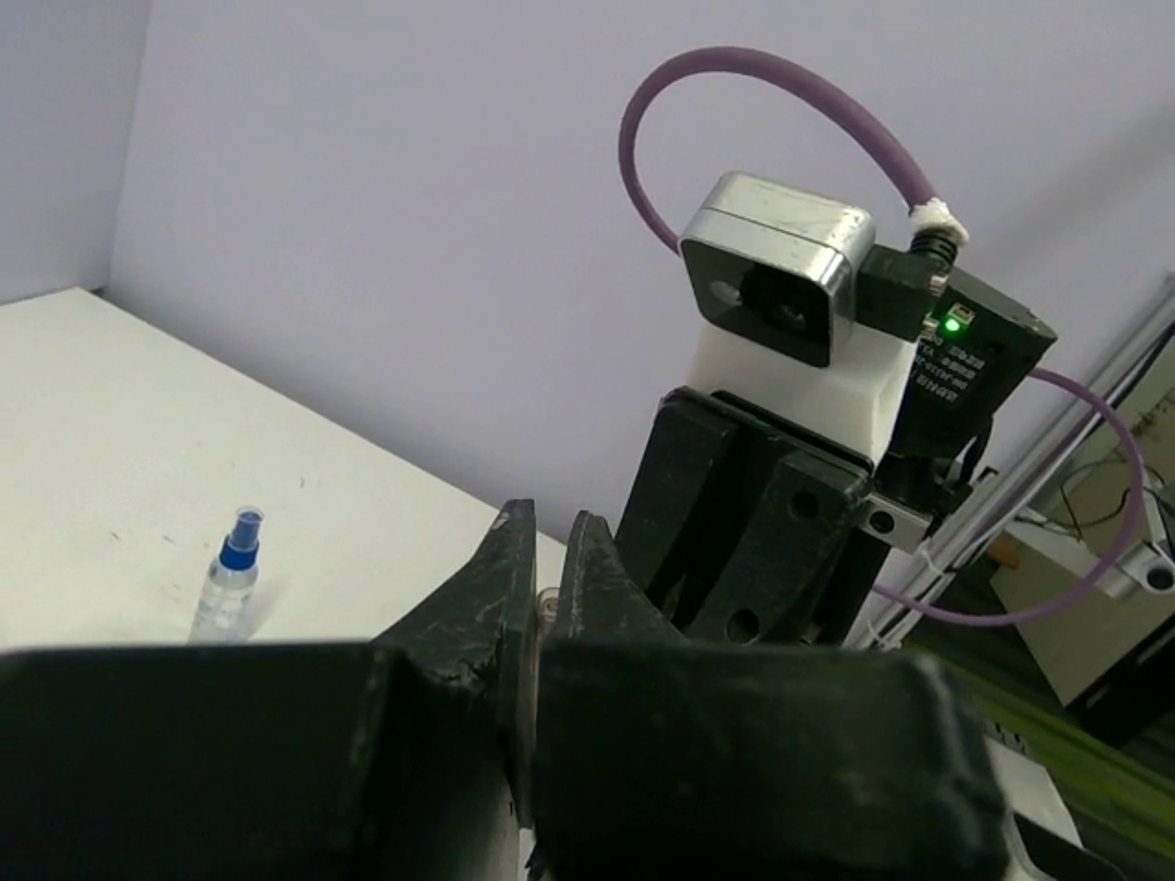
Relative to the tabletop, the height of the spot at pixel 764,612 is 37.3 cm.
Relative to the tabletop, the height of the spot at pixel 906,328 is 44.4 cm.
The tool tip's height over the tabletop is 38.2 cm.
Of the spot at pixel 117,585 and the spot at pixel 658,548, the spot at pixel 117,585 is lower.
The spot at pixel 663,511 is 37.4 cm above the tabletop.
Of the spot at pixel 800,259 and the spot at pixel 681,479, the spot at pixel 800,259 is higher.
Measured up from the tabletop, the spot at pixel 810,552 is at 39.0 cm.
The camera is 46.2 cm above the tabletop.
